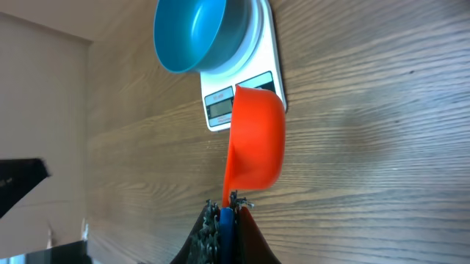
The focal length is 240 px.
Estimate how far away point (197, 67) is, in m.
0.320
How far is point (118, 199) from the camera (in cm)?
68.7
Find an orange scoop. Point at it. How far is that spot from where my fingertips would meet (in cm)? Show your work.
Where the fingertips would meet: at (232, 218), depth ≈ 9.5 cm
Orange scoop: at (257, 142), depth ≈ 10.8 cm
Forward = object depth − fingertip depth = 10.8 − 9.5 = 1.3 cm
Right of the fingertips ≈ 1.1 cm
Down from the fingertips ≈ -2.9 cm
Total distance = √(forward² + right² + down²) = √(1.3² + 1.1² + (-2.9)²) = 3.4 cm
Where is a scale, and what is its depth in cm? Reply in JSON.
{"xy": [250, 70], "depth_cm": 34.9}
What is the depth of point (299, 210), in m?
0.313
